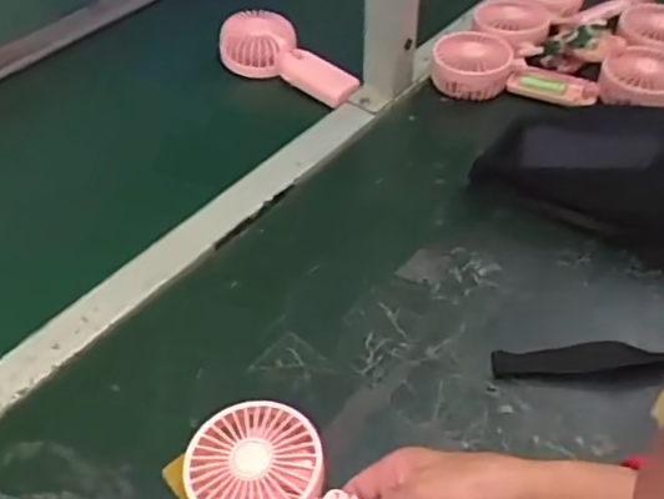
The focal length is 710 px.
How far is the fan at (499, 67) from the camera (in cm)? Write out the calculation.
Edge pixels: (430, 76), (597, 85)
True size ≈ 18.7 cm
Size in pixels = √((597 − 430)² + (85 − 76)²) = 167 px
Depth = focal length × true size / size in pixels = 710 × 18.7 / 167 = 79.5 cm
